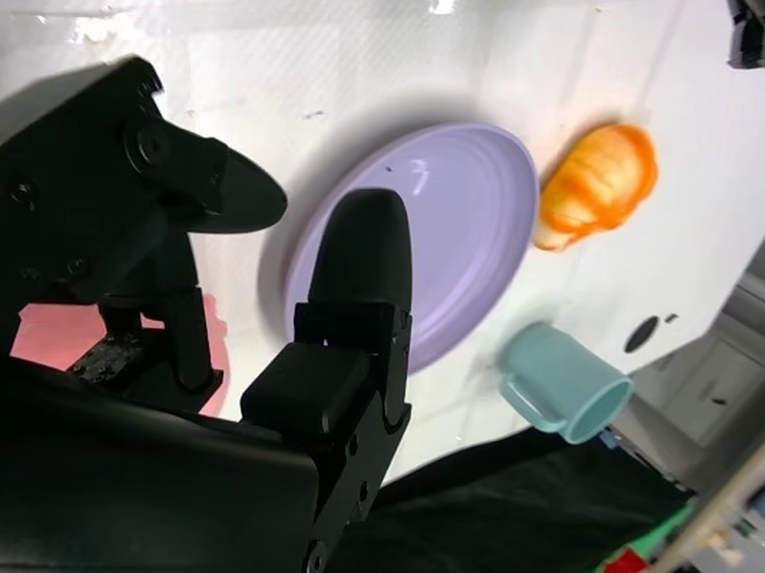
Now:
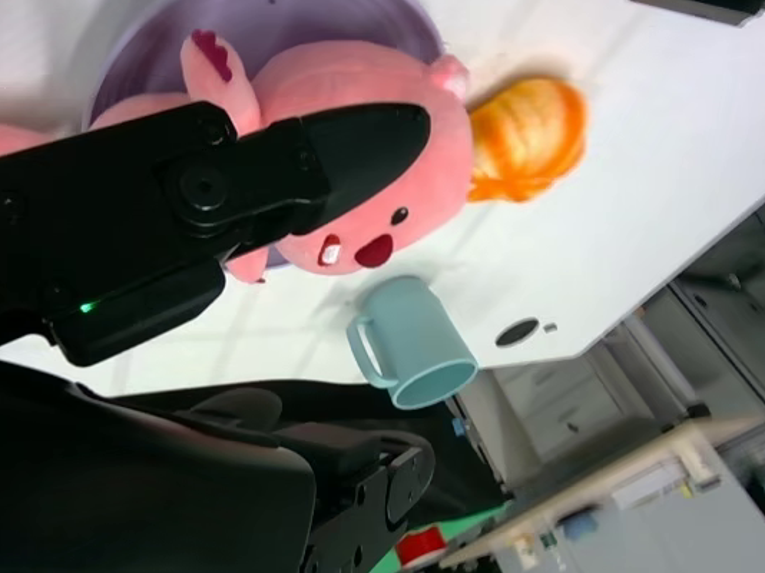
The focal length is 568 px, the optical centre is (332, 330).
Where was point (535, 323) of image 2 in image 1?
[655, 319]
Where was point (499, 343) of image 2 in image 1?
[627, 349]
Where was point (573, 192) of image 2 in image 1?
[654, 199]
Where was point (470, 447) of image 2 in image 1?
[629, 457]
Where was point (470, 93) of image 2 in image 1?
[545, 164]
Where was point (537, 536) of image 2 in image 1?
[730, 527]
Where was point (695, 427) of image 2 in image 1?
out of view
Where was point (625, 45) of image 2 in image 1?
[658, 72]
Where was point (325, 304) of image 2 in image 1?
[471, 374]
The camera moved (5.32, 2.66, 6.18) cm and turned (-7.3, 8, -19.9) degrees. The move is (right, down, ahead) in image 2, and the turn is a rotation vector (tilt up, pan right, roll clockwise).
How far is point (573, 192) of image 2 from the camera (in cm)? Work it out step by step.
Match in image 1: (654, 199)
Lens distortion: small
Without the rotation = (654, 199) rotated by (7.3, -8, 19.9) degrees = (599, 235)
Disparity in y = 235 - 192 = 43 px
Pixels from centre = 235 - 330 = -95 px
Depth = (focal length · move down - pixels from centre · move ahead) / disparity = (568 · 2.66 - (-95) · 6.18) / 43 = (1510.88 - (-587.1)) / 43 = 2097.98 / 43 = 48.8 cm
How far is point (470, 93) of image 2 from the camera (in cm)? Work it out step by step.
Match in image 1: (545, 164)
Lens distortion: small
Without the rotation = (545, 164) rotated by (7.3, -8, 19.9) degrees = (521, 163)
Disparity in y = 163 - 93 = 70 px
Pixels from centre = 163 - 330 = -167 px
Depth = (focal length · move down - pixels from centre · move ahead) / disparity = (568 · 2.66 - (-167) · 6.18) / 70 = (1510.88 - (-1032.06)) / 70 = 2542.94 / 70 = 36.3 cm
